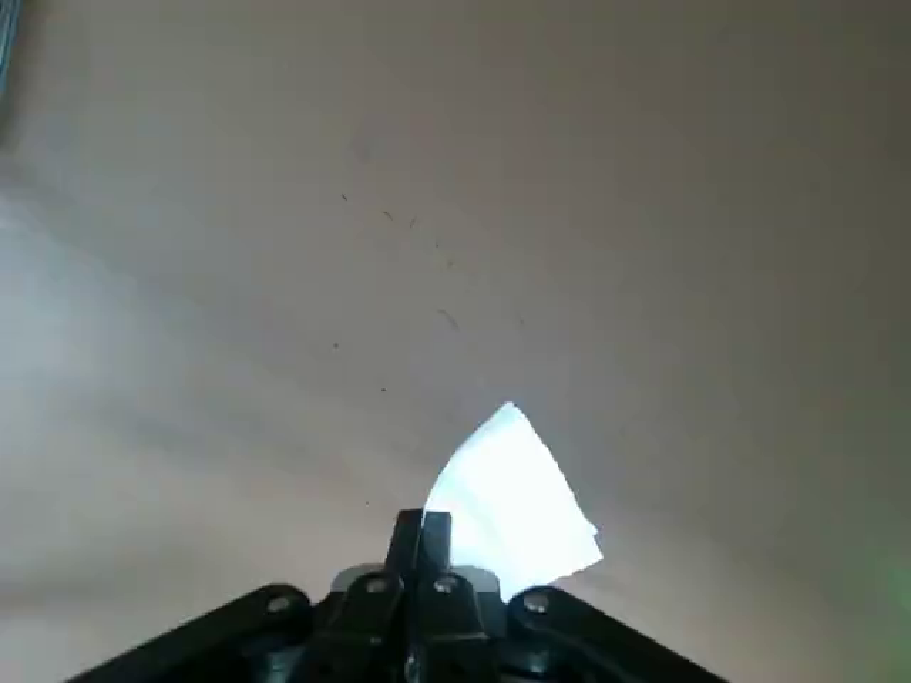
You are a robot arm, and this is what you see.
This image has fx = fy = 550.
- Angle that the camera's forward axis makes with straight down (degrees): 18
